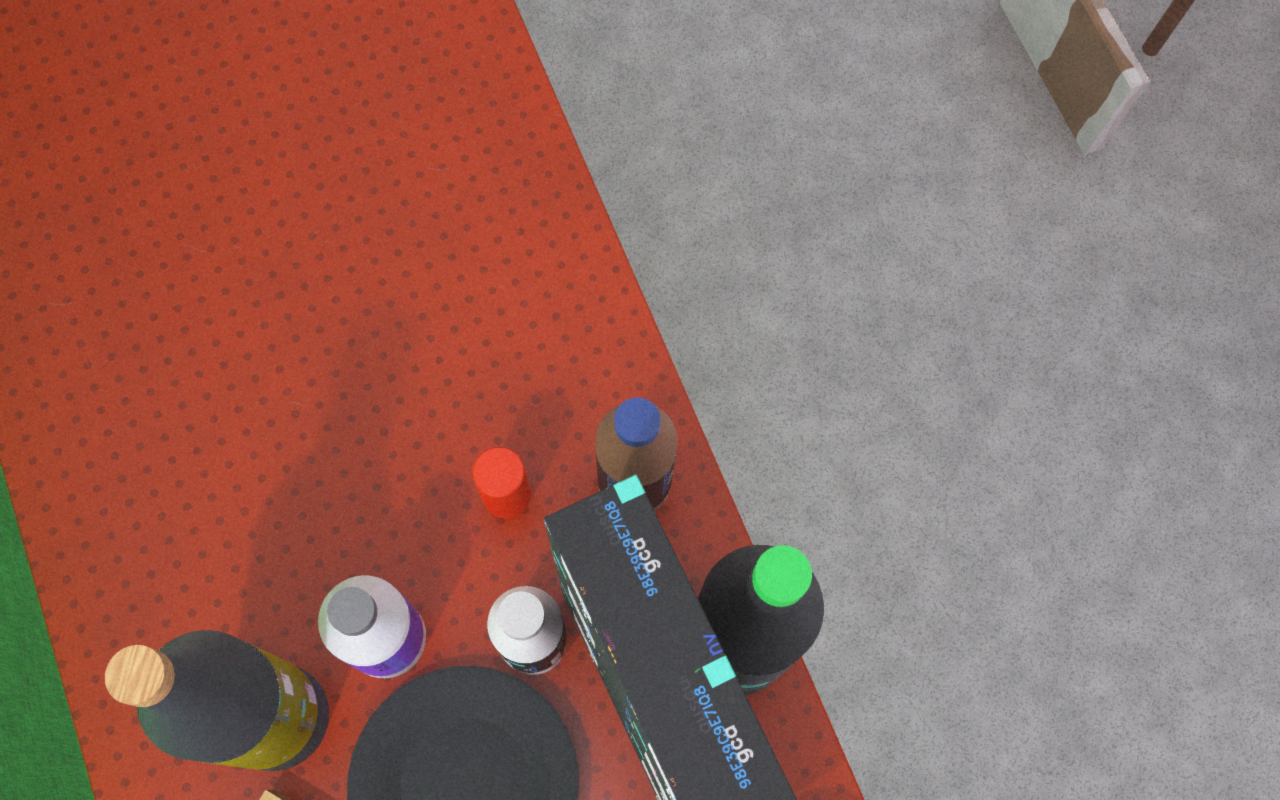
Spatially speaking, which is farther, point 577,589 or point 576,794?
point 576,794

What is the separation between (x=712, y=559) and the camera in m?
1.02

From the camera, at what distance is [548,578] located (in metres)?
1.01

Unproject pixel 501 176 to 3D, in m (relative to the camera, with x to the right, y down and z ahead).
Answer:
(-0.114, -0.183, 1.112)

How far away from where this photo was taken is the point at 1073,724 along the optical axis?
1.92 m

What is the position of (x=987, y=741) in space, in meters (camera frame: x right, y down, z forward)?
(0.489, 0.481, 1.909)

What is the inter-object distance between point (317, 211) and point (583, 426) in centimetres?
28.3

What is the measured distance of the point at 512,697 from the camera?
0.97m

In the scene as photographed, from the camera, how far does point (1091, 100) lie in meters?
2.10

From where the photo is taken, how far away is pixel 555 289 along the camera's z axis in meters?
1.08

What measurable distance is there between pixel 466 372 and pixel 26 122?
429mm

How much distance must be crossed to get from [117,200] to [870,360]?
4.101 ft

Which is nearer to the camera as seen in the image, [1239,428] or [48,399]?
[48,399]

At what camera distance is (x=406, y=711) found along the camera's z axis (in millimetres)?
972

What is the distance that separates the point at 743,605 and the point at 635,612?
7.9 centimetres

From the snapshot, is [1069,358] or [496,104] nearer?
[496,104]

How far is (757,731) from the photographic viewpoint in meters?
0.71

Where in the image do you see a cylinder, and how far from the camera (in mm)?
[502, 482], 960 mm
